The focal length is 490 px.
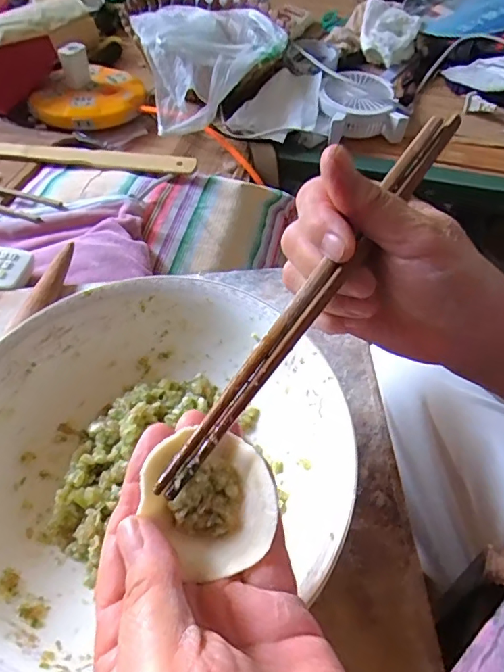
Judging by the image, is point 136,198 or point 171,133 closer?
point 136,198

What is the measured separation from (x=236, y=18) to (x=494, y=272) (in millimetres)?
737

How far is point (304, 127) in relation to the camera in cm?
70.4

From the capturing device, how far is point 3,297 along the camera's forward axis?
40.9cm

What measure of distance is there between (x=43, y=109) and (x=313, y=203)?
61.9 cm

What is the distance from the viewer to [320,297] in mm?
213

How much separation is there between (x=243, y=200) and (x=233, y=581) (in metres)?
0.48

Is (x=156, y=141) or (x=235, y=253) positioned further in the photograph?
(x=156, y=141)

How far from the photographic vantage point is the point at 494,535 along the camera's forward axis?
0.39 m

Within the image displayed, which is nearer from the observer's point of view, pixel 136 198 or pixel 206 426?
pixel 206 426

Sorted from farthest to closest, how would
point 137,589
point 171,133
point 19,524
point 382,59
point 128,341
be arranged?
point 382,59 > point 171,133 > point 128,341 > point 19,524 > point 137,589

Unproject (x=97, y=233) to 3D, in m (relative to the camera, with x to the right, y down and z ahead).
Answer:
(-0.156, -0.104, 0.493)

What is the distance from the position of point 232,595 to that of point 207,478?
42mm

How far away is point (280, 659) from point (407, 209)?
18.2 cm

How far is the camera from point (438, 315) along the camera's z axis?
0.23m

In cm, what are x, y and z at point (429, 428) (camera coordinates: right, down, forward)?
(15.6, 8.1, 42.9)

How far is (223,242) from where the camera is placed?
547 mm

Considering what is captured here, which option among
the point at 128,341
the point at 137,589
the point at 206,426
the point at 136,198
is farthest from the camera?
the point at 136,198

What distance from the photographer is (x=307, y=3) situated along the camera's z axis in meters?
1.03

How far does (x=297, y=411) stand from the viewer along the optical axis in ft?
0.94

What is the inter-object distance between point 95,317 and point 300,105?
534mm

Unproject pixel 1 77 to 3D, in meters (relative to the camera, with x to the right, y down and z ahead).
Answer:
(-0.342, -0.353, 0.664)

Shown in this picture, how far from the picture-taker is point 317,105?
718 millimetres
